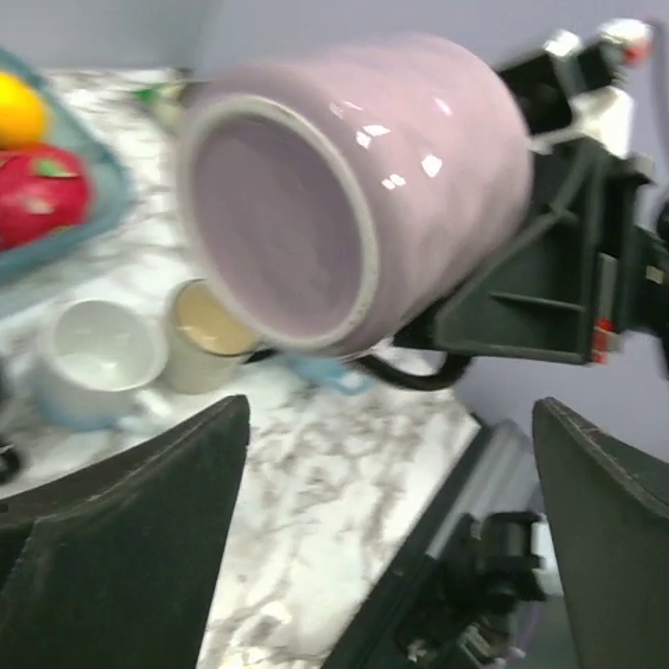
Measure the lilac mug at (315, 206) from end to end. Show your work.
Physical size ≈ 12.0 cm
Opposite edges: (186, 232), (532, 163)
Apparent size = √((532 - 186)² + (232 - 163)²) = 353 px
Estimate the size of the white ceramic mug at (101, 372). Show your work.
Physical size ≈ 11.0 cm
Opposite edges: (100, 429), (103, 302)
Apparent size = √((103 - 100)² + (429 - 302)²) = 127 px
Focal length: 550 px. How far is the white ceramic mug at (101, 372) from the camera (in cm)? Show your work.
Distance = focal length · physical size / apparent size = 550 · 11.0 / 127 = 47.6 cm
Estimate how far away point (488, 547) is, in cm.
54.8
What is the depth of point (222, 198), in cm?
15.5
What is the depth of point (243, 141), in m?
0.141
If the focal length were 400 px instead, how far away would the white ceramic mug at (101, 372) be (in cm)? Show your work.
Distance = focal length · physical size / apparent size = 400 · 11.0 / 127 = 34.6 cm
